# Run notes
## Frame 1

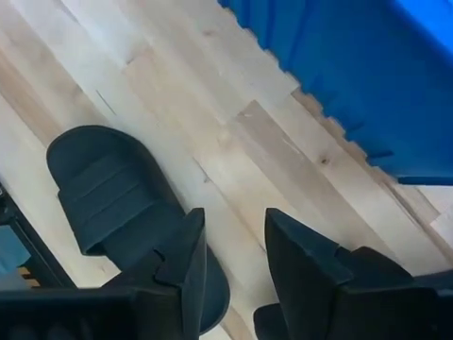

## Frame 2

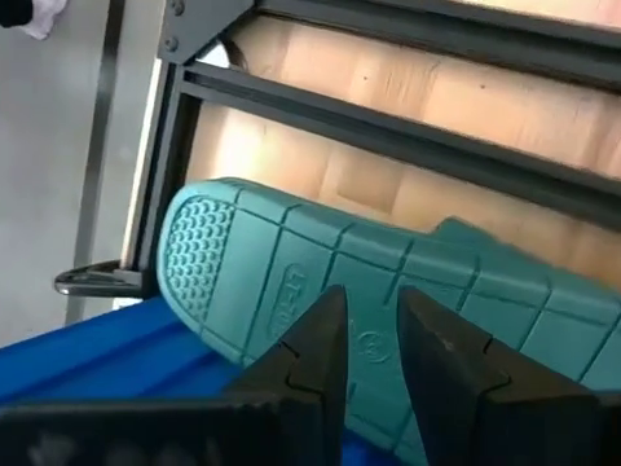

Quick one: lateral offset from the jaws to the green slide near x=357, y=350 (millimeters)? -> Left 4 mm.
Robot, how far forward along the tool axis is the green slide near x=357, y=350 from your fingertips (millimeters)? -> 51 mm.
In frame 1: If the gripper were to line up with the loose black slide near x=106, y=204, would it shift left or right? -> Left.
